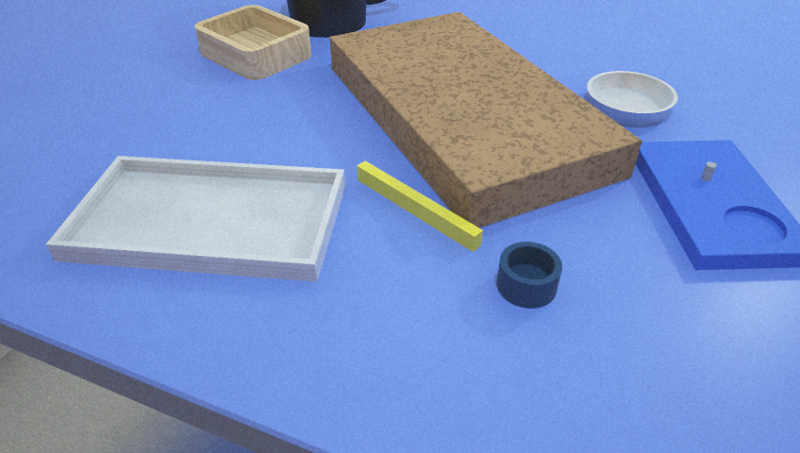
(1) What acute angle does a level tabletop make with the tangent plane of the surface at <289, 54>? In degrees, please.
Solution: 90
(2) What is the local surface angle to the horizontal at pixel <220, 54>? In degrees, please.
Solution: 90
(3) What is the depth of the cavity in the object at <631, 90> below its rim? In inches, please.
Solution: 0.5
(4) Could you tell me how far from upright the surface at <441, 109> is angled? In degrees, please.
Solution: 90
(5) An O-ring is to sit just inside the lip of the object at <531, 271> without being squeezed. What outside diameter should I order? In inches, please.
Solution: 1.0
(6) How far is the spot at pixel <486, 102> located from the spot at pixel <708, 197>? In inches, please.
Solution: 6.5
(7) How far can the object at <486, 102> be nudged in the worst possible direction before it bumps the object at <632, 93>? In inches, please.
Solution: 1.2
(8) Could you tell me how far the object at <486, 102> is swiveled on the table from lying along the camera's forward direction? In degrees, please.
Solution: 25
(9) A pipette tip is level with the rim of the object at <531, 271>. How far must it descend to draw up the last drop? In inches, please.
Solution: 0.6
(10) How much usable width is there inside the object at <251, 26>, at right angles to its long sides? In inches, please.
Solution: 2.4
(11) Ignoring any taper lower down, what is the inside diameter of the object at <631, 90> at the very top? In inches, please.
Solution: 2.6
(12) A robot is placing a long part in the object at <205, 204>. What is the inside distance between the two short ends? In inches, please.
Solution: 6.1
